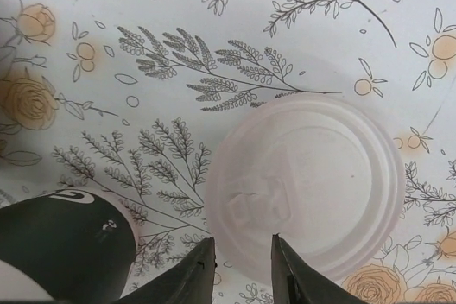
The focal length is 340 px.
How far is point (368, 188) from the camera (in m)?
0.180
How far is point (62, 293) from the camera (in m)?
0.123
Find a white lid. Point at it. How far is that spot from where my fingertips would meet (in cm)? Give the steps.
Where the fingertips would meet: pixel (242, 245), depth ≈ 14.9 cm
White lid: pixel (307, 172), depth ≈ 17.9 cm
Ahead = object depth - fingertip depth = 17.9 - 14.9 = 3.0 cm
Right of the fingertips ≈ 3.4 cm
Down from the fingertips ≈ -3.5 cm
Straight-line distance = √(ahead² + right² + down²) = √(3.0² + 3.4² + (-3.5)²) = 5.7 cm
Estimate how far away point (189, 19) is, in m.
0.162
